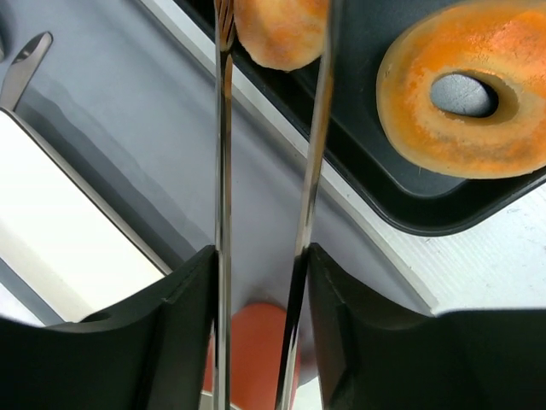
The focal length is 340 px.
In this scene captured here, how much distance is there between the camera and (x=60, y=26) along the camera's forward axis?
24.9 cm

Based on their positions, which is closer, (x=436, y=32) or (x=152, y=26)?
(x=436, y=32)

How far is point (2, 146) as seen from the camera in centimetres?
28.0

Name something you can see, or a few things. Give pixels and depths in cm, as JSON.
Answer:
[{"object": "bun", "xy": [281, 30], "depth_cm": 17.2}]

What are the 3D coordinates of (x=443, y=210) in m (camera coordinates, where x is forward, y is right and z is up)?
(0.202, 0.101, -0.002)

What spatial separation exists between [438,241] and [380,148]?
7.3 centimetres

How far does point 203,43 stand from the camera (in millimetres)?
221

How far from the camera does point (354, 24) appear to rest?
7.49 inches

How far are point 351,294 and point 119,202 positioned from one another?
0.26 m

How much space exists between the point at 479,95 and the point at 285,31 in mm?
111

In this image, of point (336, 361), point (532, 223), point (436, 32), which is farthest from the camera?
point (532, 223)

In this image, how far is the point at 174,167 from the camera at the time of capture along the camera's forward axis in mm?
264

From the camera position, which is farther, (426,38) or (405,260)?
(405,260)

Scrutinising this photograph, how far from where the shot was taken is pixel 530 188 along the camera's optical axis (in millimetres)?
171

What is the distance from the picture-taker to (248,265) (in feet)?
0.90

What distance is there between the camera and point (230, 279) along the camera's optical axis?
28.6 centimetres

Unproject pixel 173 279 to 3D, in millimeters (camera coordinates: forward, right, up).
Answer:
(102, -31, -22)

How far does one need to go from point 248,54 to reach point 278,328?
0.19 meters
